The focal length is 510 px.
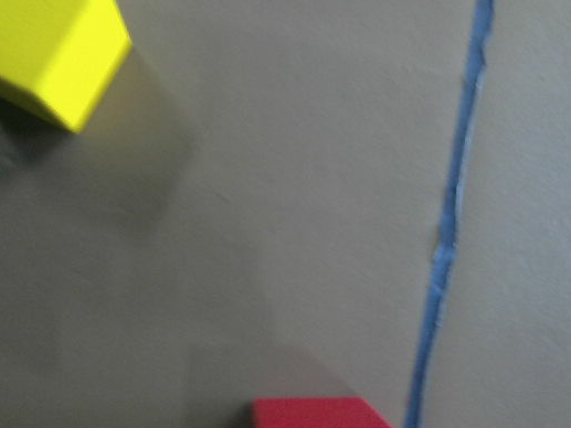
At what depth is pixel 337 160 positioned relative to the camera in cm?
22.2

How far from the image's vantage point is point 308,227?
0.714 feet

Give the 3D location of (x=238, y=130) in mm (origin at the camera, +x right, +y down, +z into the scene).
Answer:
(-20, -35, 217)

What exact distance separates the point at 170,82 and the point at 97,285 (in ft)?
0.297

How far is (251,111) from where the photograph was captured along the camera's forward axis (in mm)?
219

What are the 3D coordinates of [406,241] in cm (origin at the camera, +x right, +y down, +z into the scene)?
(5.3, 1.2, 22.4)

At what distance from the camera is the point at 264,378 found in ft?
0.708

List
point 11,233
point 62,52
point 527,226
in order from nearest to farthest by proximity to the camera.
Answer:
point 62,52 → point 11,233 → point 527,226

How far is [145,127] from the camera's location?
0.215m

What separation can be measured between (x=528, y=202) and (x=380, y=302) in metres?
0.083

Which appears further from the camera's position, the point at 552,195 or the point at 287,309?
the point at 552,195

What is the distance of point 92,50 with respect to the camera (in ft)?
0.641

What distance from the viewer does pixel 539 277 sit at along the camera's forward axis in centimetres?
23.4

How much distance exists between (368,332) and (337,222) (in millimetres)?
49

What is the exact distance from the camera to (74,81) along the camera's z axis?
19.4 centimetres

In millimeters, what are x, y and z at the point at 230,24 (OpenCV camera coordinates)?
(-24, -81, 221)

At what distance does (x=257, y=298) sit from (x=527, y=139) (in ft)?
0.467

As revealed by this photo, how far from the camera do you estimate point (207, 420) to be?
21.2cm

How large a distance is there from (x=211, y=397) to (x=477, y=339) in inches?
4.68

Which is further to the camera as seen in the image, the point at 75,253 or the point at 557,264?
the point at 557,264

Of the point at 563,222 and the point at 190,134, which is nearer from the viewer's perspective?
the point at 190,134

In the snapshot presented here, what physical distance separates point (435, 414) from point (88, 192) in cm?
17.6

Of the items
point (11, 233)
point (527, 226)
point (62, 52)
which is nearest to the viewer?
point (62, 52)
